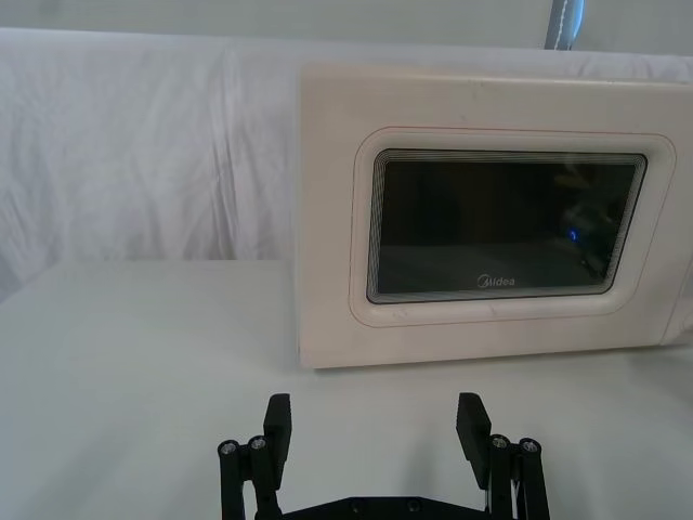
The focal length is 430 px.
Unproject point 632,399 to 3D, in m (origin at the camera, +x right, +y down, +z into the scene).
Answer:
(0.240, 0.117, 0.360)

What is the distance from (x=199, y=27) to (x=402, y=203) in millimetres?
656

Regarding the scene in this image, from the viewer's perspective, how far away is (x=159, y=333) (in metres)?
0.445

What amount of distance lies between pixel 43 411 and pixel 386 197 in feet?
1.041

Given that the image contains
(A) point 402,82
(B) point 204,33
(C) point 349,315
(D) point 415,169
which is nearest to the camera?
(A) point 402,82

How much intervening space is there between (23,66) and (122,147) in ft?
0.516

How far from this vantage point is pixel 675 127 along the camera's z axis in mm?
329

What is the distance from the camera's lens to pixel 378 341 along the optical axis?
364 millimetres

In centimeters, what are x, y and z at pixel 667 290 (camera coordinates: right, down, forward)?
(29.5, 2.8, 39.4)

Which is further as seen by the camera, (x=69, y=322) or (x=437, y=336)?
(x=69, y=322)

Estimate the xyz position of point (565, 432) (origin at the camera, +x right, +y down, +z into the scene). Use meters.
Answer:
(0.165, 0.132, 0.325)

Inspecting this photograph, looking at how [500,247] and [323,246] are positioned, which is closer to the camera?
[323,246]

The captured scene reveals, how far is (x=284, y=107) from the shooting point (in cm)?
62.4

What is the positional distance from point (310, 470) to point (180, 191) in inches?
19.56

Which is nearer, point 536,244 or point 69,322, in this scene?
point 536,244

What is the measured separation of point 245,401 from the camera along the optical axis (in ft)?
1.159

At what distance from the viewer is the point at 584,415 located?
34.2cm

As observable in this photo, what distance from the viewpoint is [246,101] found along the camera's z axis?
61.6cm

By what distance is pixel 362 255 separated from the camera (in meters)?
0.332

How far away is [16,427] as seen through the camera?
1.053ft

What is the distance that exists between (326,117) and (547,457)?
283 millimetres

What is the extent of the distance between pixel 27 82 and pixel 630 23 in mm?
1062

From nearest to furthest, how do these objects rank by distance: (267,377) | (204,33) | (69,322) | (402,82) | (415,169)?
(402,82)
(415,169)
(267,377)
(69,322)
(204,33)
